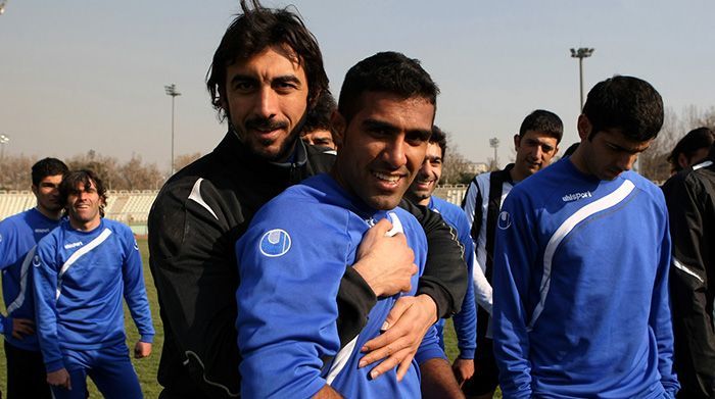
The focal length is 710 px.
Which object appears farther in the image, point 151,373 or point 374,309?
point 151,373

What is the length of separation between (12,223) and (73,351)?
5.23ft

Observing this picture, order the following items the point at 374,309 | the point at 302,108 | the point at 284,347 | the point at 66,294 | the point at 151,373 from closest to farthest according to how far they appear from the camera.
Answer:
the point at 284,347 < the point at 374,309 < the point at 302,108 < the point at 66,294 < the point at 151,373

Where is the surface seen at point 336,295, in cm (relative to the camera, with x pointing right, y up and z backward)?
(-5, -25, -185)

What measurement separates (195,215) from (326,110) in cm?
180

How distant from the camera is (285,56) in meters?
2.42

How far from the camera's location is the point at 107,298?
6.38 metres

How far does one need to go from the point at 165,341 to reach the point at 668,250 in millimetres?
2682

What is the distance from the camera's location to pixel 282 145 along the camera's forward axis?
239 cm

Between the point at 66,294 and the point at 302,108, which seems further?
the point at 66,294

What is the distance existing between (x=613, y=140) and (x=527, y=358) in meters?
1.21

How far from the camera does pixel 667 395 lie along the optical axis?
141 inches

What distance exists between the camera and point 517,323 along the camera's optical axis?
3600mm

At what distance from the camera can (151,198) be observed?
61.9 metres

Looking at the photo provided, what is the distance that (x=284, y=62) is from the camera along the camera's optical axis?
2408 millimetres

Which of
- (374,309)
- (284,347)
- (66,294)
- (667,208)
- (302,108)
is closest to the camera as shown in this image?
(284,347)

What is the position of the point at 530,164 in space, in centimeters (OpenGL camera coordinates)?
(154, 31, -632)

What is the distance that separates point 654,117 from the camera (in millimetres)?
3625

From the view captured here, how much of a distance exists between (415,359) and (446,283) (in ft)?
0.92

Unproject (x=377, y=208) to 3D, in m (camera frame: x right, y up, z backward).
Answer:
(0.06, -0.03, -2.17)

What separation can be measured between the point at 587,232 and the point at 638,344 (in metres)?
0.61

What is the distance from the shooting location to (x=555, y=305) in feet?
11.6

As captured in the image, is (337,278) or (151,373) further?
(151,373)
